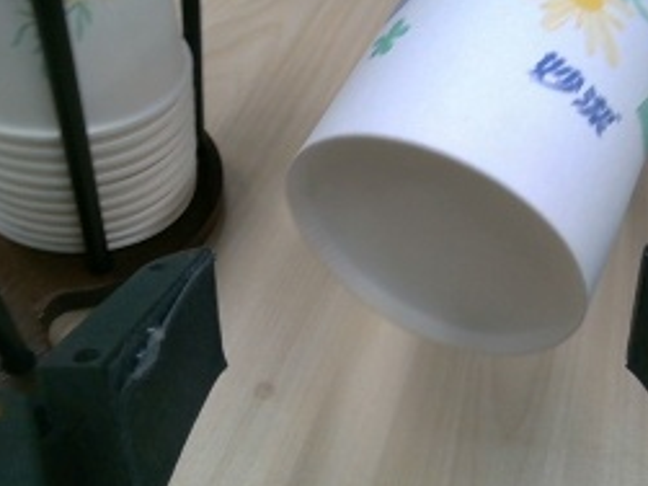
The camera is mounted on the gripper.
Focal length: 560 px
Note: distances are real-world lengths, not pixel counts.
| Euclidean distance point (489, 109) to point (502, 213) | 1.6 cm |
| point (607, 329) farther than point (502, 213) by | 13.8 cm |
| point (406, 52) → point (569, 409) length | 15.8 cm |
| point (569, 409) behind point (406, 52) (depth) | 10.4 cm |
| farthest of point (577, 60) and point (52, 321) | point (52, 321) |
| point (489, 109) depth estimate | 8.2 cm |
